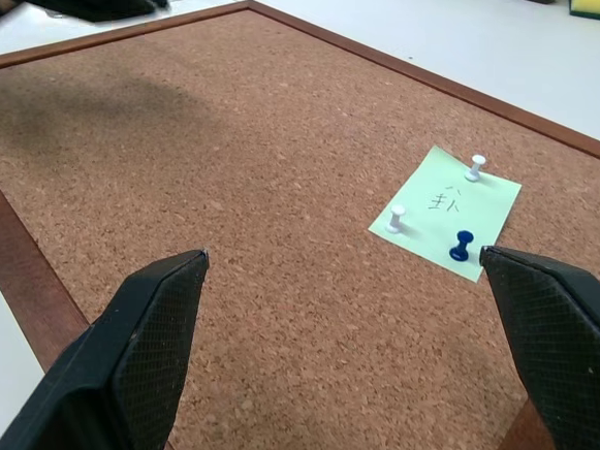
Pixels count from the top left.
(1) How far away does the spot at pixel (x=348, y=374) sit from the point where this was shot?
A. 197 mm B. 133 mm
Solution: B
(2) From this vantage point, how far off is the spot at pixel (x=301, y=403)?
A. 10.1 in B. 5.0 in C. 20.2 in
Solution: B
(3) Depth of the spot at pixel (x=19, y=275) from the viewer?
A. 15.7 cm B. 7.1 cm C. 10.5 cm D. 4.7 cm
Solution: A
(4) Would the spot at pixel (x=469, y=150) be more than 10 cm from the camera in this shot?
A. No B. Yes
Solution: B
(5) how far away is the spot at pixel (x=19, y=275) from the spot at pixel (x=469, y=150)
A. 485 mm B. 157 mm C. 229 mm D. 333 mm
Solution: C
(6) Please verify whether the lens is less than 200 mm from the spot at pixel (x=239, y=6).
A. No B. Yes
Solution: A
